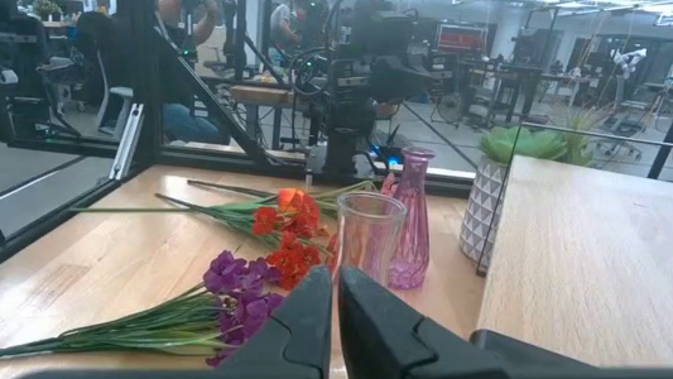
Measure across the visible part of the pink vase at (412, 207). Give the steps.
Real span ≈ 14.7 cm
Opposite edges: (407, 288), (416, 148)
Span in the image = sqrt((416 - 407)^2 + (288 - 148)^2) = 140 px
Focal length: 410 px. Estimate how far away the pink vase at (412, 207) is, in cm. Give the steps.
Distance = focal length * real span / span in the image = 410 * 14.7 / 140 = 43.0 cm
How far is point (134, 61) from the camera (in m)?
0.69
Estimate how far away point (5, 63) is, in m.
0.74
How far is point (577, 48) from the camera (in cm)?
382.3
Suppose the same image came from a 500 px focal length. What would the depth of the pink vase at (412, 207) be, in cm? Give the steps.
Distance = focal length * real span / span in the image = 500 * 14.7 / 140 = 52.5 cm
